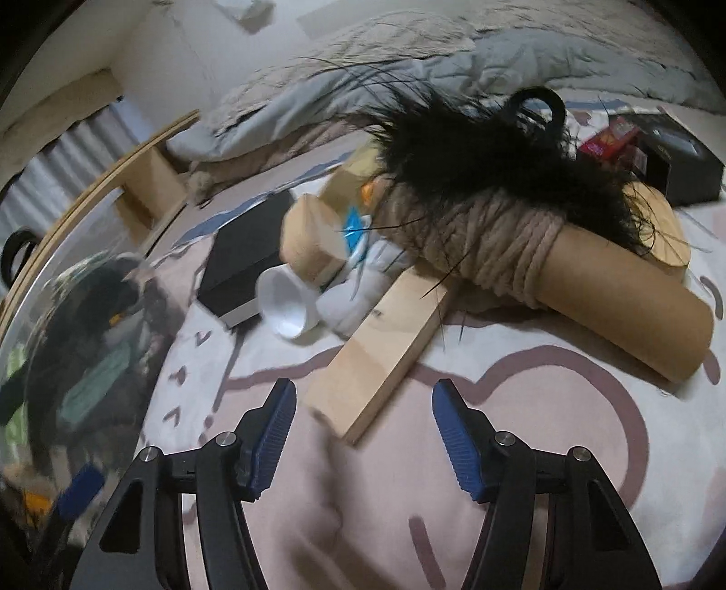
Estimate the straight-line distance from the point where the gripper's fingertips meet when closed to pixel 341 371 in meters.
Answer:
0.019

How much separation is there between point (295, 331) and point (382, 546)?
14.1cm

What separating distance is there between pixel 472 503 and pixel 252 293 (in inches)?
7.77

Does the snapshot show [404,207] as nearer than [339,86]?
Yes

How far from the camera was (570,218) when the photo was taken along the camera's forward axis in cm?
9.4

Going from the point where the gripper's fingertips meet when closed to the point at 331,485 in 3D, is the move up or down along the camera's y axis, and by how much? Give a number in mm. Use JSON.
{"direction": "down", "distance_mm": 51}

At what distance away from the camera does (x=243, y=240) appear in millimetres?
222

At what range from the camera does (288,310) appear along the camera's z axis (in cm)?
18.5

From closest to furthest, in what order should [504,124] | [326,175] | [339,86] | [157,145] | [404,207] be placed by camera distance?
[504,124], [404,207], [326,175], [339,86], [157,145]

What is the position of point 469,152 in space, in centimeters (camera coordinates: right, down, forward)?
(4.7, -7.1, 10.5)

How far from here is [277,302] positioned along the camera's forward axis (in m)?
0.188

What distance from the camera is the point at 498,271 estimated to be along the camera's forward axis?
0.110m

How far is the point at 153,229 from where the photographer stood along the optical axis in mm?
817

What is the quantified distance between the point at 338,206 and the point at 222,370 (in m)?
0.170

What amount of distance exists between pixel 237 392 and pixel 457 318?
0.162 metres

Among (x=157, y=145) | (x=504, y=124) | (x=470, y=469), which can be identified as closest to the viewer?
(x=470, y=469)

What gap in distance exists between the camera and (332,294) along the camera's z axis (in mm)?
168

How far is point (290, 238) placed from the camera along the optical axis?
0.169 meters

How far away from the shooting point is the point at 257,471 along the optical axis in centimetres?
6.4

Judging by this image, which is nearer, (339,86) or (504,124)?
(504,124)

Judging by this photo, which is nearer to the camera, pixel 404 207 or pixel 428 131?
pixel 428 131

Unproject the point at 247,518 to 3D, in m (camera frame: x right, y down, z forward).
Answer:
(-0.070, 0.122, 0.119)

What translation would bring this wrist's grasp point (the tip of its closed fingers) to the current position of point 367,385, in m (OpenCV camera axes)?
(0.000, 0.000, 0.003)

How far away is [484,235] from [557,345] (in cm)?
6.5

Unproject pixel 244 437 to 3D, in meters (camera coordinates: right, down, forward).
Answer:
(-0.038, 0.039, 0.075)

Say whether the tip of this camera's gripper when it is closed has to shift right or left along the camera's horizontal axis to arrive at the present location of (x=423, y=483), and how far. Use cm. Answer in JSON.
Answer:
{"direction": "right", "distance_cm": 2.4}

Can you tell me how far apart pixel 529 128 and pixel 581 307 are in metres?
0.088
